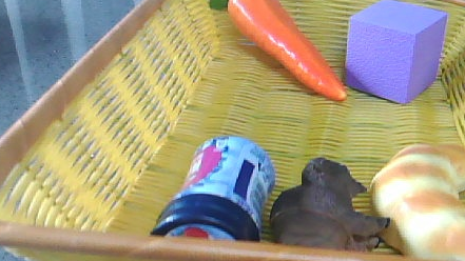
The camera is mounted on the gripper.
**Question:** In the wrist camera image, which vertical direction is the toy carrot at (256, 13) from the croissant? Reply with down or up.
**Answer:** up

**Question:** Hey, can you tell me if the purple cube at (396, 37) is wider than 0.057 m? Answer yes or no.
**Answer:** yes

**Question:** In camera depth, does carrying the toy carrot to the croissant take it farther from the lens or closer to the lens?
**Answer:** closer

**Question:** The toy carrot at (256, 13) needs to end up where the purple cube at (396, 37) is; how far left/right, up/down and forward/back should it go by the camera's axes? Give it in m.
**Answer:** right by 0.110; down by 0.032; back by 0.036

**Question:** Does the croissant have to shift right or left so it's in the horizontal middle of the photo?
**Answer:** left

